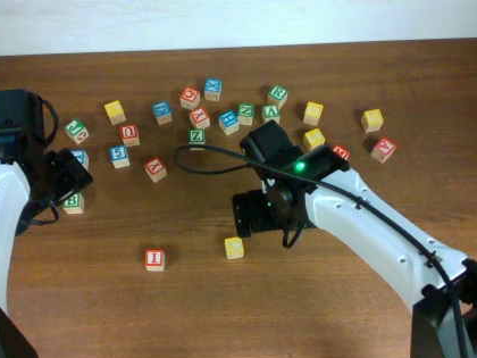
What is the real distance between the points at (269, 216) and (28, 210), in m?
0.343
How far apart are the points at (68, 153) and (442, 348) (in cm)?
57.8
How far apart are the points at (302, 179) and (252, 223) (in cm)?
19.2
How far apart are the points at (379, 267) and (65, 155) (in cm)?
49.5
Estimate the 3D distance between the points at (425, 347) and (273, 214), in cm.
31.2
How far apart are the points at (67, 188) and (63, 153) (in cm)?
6.7
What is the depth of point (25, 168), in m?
0.576
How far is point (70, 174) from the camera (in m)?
0.751
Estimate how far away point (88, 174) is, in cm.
77.5
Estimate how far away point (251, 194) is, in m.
0.771
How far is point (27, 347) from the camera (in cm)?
48.5
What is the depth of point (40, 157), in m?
0.612
